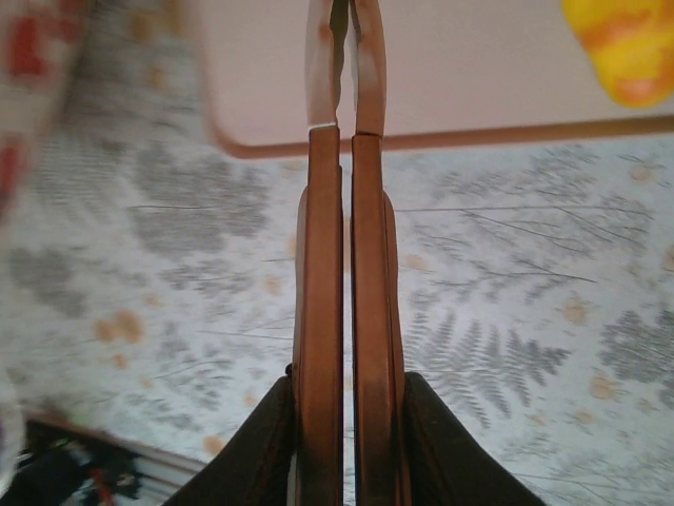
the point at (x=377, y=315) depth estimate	8.1 centimeters
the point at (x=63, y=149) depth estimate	39.0 centimeters
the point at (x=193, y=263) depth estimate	37.3 centimeters
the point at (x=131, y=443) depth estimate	49.7 centimeters
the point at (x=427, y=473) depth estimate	6.4 centimeters
